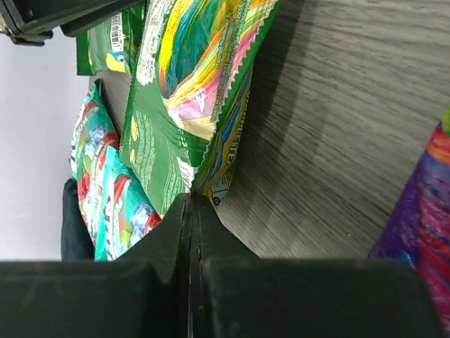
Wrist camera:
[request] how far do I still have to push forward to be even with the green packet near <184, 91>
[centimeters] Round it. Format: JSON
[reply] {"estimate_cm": 3}
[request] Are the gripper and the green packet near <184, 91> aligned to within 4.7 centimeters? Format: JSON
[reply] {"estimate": true}
